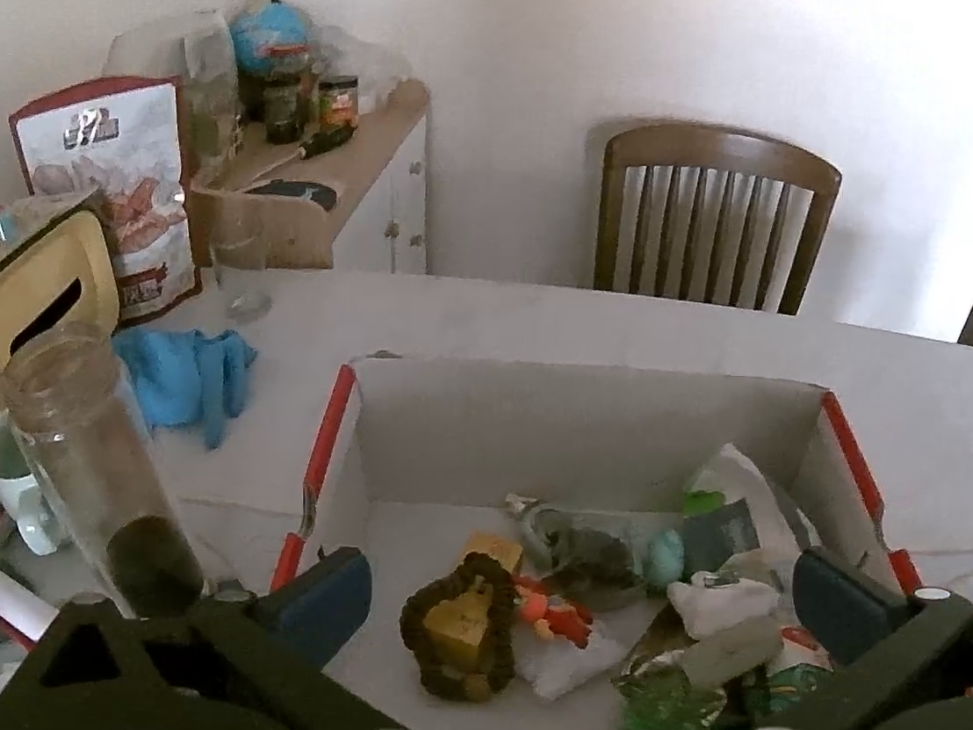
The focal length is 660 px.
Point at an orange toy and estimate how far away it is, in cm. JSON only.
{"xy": [553, 617], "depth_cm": 30.1}
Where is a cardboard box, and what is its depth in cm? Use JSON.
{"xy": [450, 434], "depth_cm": 37.2}
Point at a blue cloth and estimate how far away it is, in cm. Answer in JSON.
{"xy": [187, 379], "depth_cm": 41.9}
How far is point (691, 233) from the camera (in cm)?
122.0
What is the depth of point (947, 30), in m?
1.004
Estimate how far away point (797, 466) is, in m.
0.399
